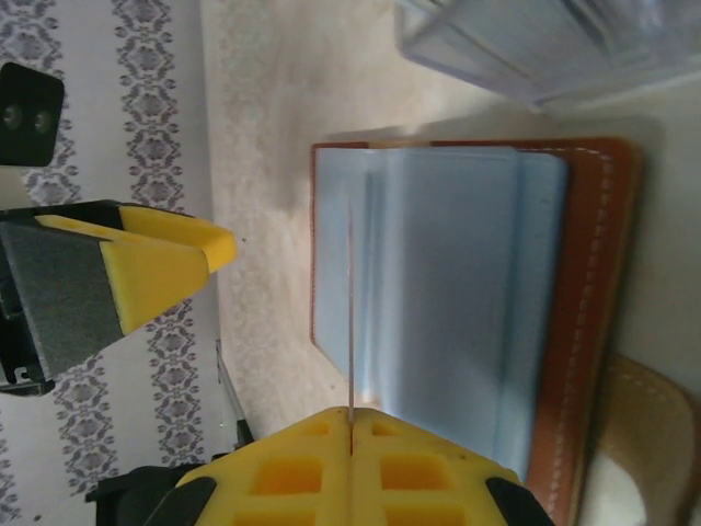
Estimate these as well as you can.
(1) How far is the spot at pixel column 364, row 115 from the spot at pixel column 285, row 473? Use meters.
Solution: 0.140
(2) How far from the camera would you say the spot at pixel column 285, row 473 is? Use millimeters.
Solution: 71
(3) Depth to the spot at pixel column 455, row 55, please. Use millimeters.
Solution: 119
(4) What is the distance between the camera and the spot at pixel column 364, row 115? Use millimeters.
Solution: 172
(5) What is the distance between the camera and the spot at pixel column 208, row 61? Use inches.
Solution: 20.6
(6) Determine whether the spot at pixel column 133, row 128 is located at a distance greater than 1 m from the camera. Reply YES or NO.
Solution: NO
